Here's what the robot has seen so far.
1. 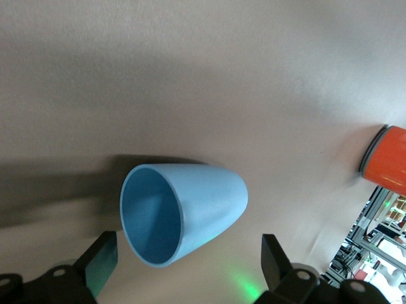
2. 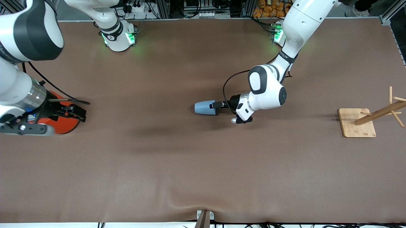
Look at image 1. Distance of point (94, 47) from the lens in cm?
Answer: 14.8
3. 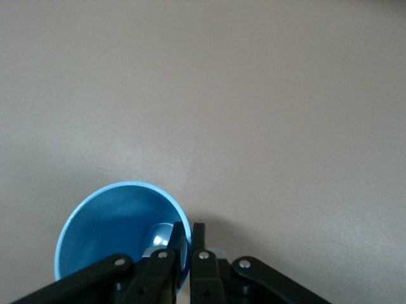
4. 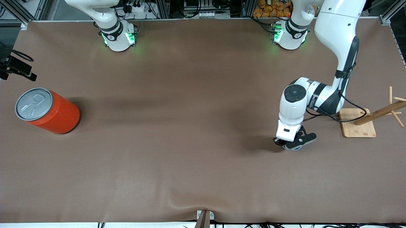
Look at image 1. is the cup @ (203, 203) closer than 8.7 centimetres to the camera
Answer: no
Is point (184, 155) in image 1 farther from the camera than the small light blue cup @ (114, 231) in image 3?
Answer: yes
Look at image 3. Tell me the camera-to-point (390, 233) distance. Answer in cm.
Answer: 23.1
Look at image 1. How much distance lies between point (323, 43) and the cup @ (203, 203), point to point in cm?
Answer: 26.8
